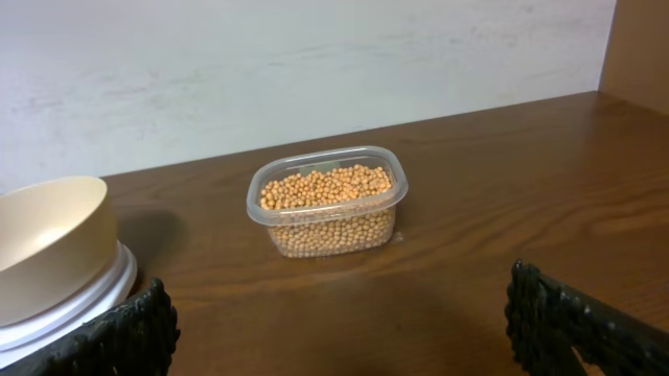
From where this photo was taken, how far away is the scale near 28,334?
Roughly 27.9 centimetres.
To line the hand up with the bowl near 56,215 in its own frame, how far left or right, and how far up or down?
Left: 30.5 centimetres, down: 11.3 centimetres.
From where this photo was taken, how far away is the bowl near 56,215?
Roughly 37.1 centimetres.
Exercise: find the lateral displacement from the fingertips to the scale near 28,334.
Left: 25.2 centimetres.
